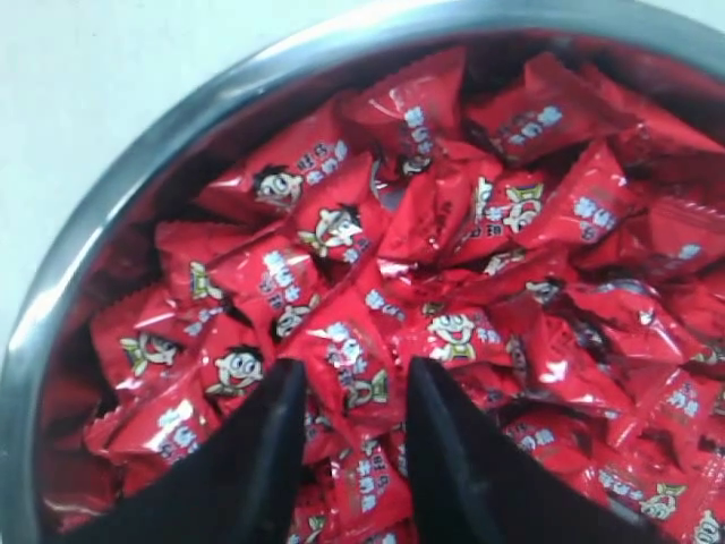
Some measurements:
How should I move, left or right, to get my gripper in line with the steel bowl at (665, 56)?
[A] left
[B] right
[B]
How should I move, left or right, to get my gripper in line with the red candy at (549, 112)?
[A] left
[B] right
[B]
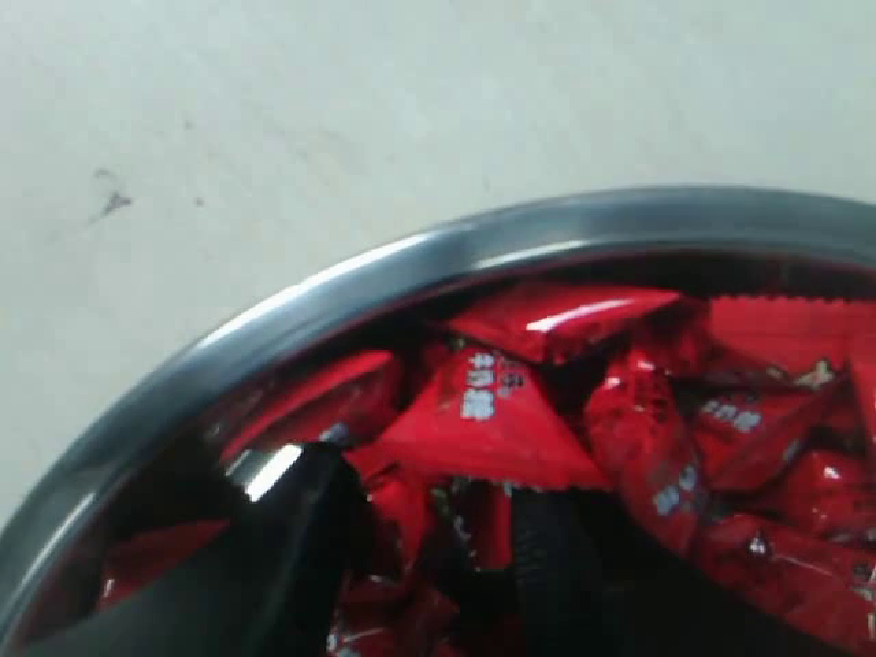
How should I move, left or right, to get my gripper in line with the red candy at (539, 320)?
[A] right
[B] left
[A]
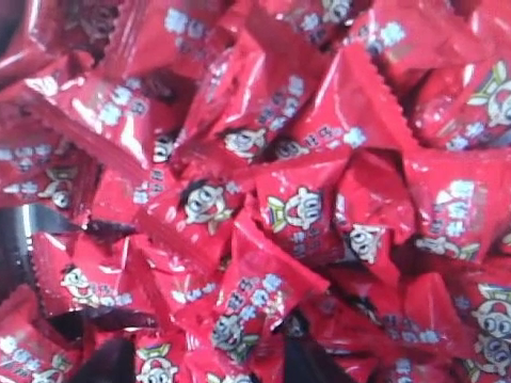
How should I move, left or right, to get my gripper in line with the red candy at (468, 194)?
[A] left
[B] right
[B]
